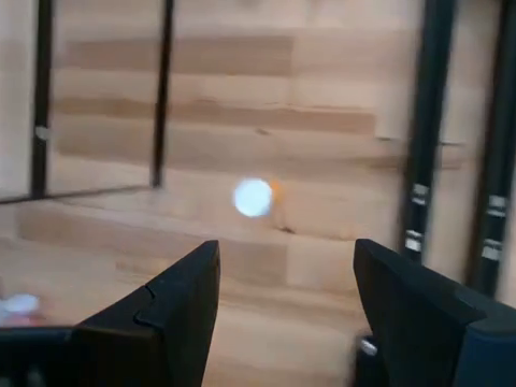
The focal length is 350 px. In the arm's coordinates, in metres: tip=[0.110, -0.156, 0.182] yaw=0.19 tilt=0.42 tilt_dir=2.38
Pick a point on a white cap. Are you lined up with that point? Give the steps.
White cap: at (254, 194)
Going straight down, the gripper lands at: (329, 211)
Offset right in the image ≈ -0.053 m
Offset up in the image ≈ 0.016 m
Image right, in the arm's axes = (cos(yaw), sin(yaw)) = (cos(0.19), sin(0.19)) = (0.982, 0.189)
Image up, in the arm's axes = (-sin(yaw), cos(yaw)) = (-0.189, 0.982)
Move = offset right × image right + offset up × image up = -0.053 × (0.982, 0.189) + 0.016 × (-0.189, 0.982) = (-0.055, 0.006) m
Target = tip + move = (0.110, -0.156) + (-0.055, 0.006) = (0.055, -0.150) m
Distance to move = √((-0.055)² + 0.006²) = 0.055 m
Lined up (within 0.02 m)? 0.055 ≥ 0.02, so no
